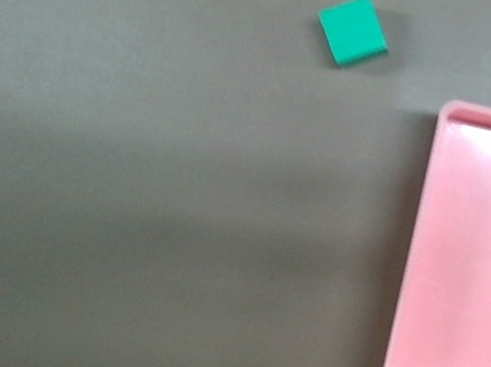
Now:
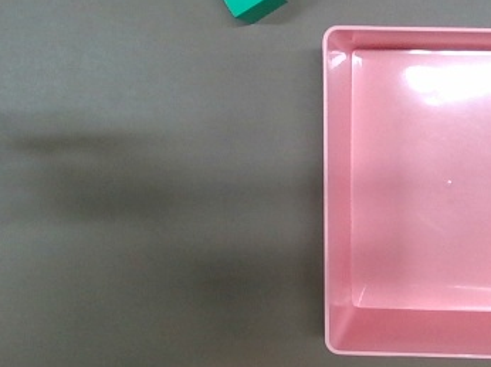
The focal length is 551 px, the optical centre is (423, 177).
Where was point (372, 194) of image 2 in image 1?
[435, 278]
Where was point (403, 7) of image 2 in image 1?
out of view
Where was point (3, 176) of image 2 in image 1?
[19, 178]
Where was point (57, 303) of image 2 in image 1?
[46, 333]
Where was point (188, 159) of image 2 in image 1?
[238, 200]
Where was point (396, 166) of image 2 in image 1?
[468, 252]
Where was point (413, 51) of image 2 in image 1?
out of view
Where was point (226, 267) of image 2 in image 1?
[254, 327]
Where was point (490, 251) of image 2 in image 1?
out of view
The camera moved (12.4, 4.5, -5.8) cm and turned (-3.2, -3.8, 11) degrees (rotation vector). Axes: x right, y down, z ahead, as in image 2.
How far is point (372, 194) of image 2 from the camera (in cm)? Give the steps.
Match in image 1: (435, 278)
Lens distortion: small
With the camera's turn undone = (435, 278) rotated by (3.2, 3.8, -11) degrees = (487, 239)
Disparity in x = 487 - 372 = 115 px
Pixels from centre = 487 - 423 = 64 px
Depth = (focal length * move right - pixels from centre * move ahead) / disparity = (551 * 12.4 - 64 * (-5.8)) / 115 = (6832.4 - (-371.2)) / 115 = 7203.6 / 115 = 62.6 cm
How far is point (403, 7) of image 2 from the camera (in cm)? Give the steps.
Match in image 1: out of view, so can't triangulate
Estimated depth: about 59.3 cm
